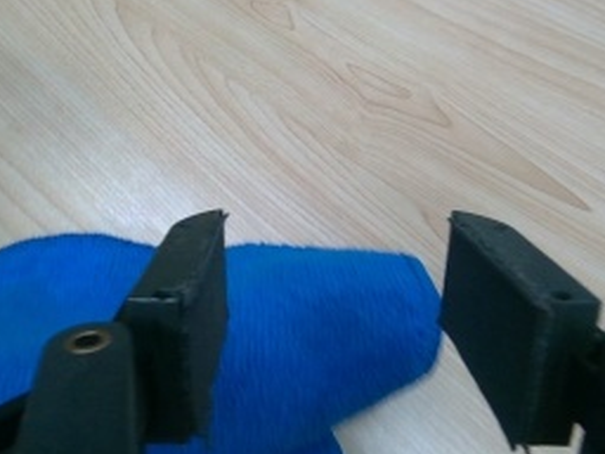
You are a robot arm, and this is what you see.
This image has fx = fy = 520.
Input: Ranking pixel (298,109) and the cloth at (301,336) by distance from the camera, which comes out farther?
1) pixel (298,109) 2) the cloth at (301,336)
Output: 1
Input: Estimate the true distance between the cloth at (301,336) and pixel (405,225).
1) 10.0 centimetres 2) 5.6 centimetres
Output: 1
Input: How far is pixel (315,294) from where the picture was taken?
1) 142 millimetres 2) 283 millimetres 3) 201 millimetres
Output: 1
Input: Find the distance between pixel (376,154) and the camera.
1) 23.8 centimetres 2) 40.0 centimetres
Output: 1
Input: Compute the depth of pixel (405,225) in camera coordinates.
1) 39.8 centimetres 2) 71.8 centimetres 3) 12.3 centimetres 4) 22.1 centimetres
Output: 4
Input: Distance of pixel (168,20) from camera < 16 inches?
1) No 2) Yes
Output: 2
